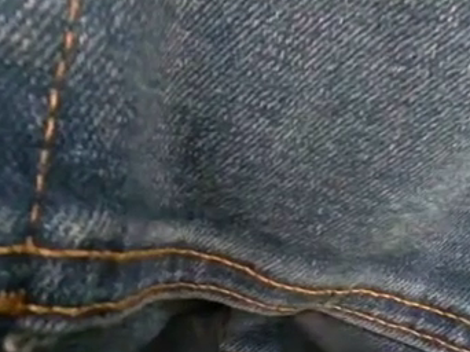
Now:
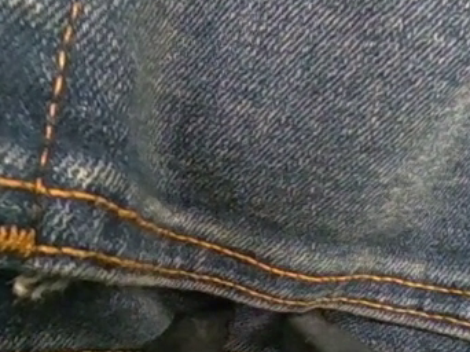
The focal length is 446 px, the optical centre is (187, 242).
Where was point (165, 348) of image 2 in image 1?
on the gripper
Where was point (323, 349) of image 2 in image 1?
on the gripper
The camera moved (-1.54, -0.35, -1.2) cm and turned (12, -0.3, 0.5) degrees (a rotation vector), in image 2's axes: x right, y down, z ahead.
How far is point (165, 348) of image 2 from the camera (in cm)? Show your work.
Match in image 1: it moves with the camera, so can't triangulate
Depth: about 7.6 cm
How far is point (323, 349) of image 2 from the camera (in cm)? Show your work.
Match in image 1: it moves with the camera, so can't triangulate
Depth: about 7.5 cm
